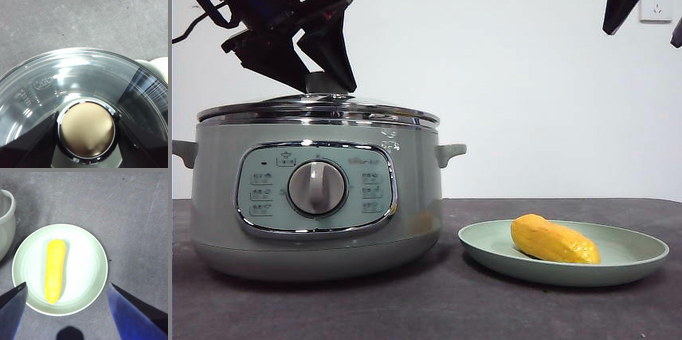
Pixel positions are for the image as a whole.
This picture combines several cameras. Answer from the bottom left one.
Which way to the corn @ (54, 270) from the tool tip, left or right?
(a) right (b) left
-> b
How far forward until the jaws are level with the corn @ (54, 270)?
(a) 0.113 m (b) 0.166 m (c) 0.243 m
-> b
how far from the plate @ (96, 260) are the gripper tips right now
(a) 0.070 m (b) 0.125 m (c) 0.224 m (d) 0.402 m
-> c
